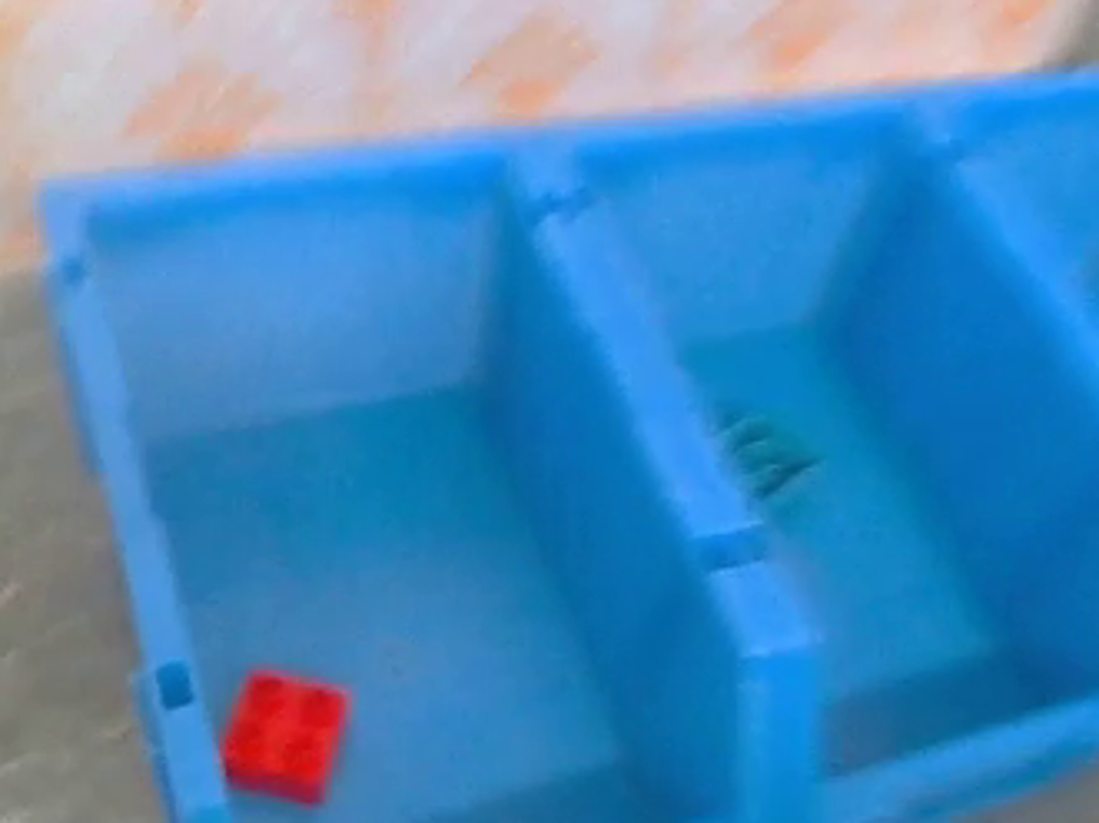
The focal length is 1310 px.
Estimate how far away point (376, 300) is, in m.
0.460
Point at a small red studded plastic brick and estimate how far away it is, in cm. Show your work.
Pixel: (287, 718)
Edge pixels: (269, 791), (296, 681)
Size in the image = √((296 - 269)² + (791 - 681)²) = 113 px
Physical size ≈ 3.4 cm
Depth = focal length × physical size / size in the image = 1310 × 3.4 / 113 = 39.4 cm
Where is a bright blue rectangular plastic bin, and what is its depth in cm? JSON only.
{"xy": [413, 399], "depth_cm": 49.8}
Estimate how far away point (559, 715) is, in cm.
43.5
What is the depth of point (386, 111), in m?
0.557
